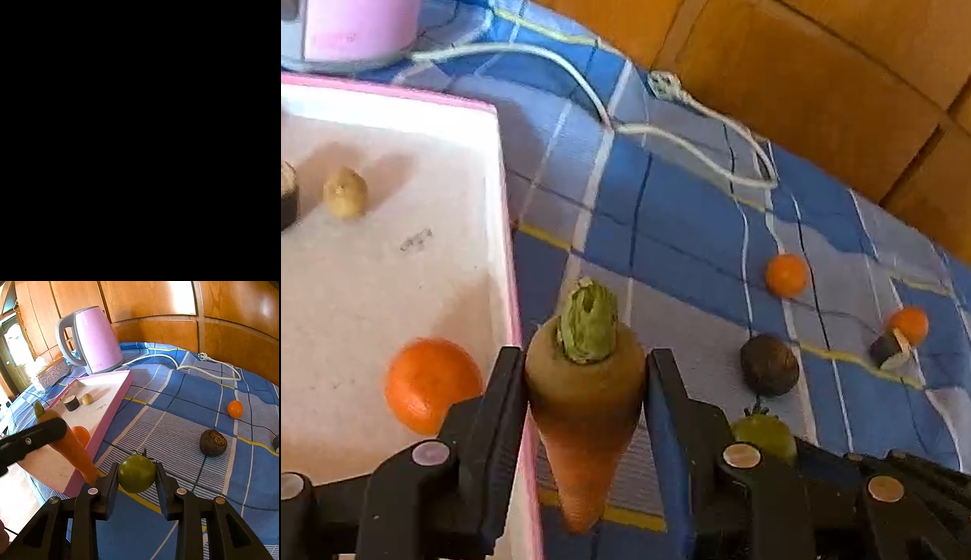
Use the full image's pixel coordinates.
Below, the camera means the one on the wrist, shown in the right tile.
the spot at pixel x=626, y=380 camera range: 0.109 metres
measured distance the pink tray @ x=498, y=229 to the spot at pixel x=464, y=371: 0.095 metres
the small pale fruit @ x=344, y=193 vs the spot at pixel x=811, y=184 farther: The spot at pixel x=811, y=184
